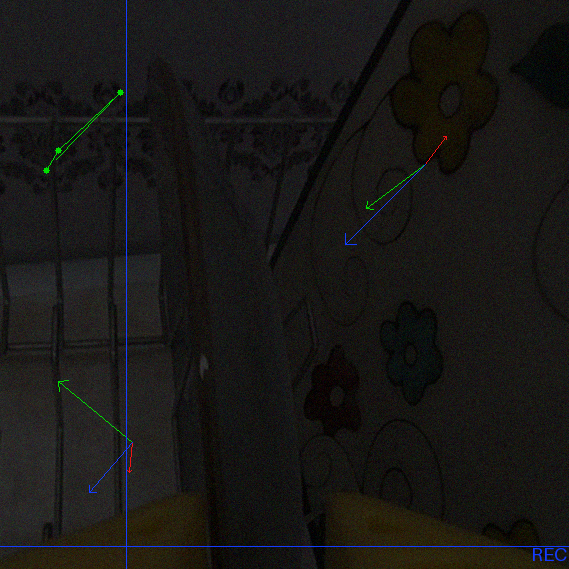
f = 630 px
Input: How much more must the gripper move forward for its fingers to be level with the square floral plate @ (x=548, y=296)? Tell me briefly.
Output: 3.1 inches ahead.
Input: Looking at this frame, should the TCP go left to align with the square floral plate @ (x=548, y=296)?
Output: No
